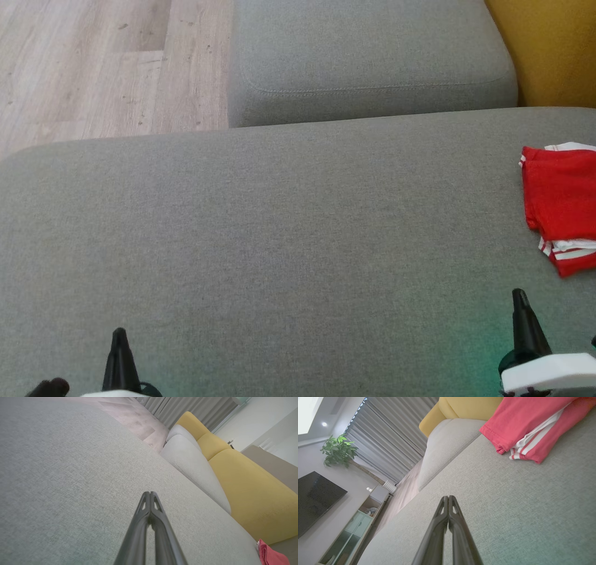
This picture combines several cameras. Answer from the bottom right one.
[INFO] Euclidean the spot at <326, 509>–the garment at <528, 422>: 2.9 m
[INFO] sensor-to-spot at <327, 418> distance: 2.6 m
[INFO] sensor-to-spot at <326, 509> distance: 1.9 m
[INFO] camera-to-spot at <393, 428> distance: 3.2 m
[INFO] Distance (the spot at <382, 558>, the spot at <505, 528>): 0.3 m
[INFO] depth reading for the spot at <399, 451>: 3.6 m
